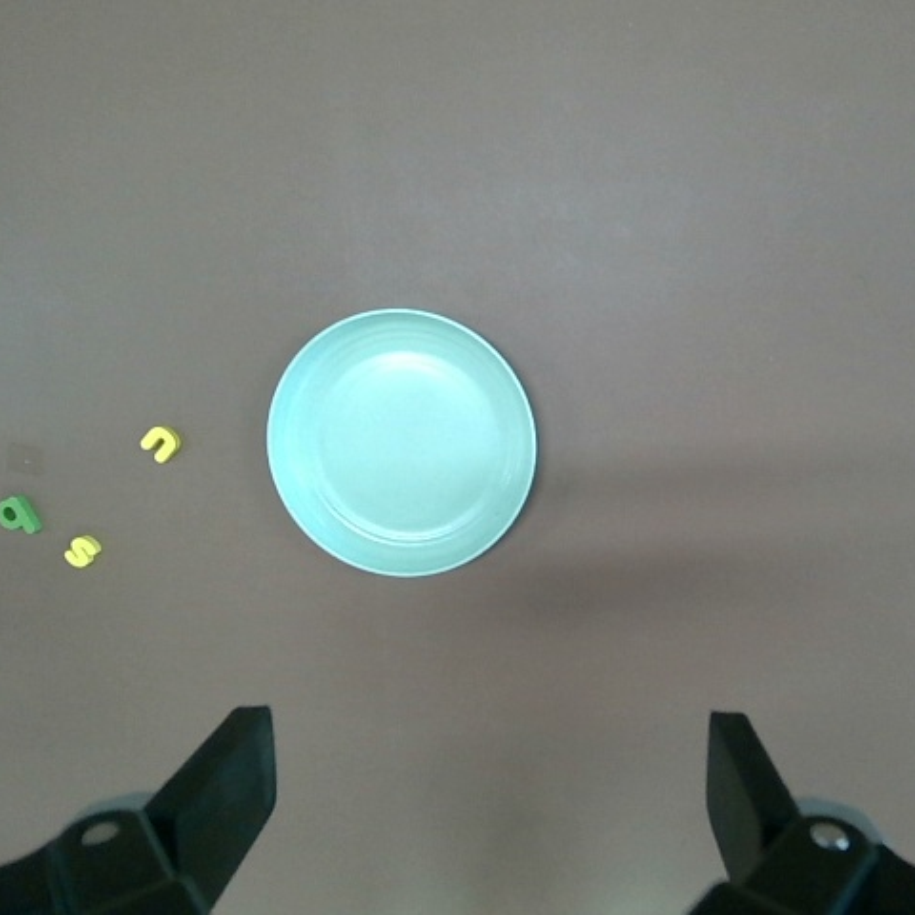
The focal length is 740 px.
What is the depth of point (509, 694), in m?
0.59
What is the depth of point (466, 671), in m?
0.59
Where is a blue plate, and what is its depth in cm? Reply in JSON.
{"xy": [401, 427], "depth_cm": 55.9}
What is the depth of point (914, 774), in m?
0.59
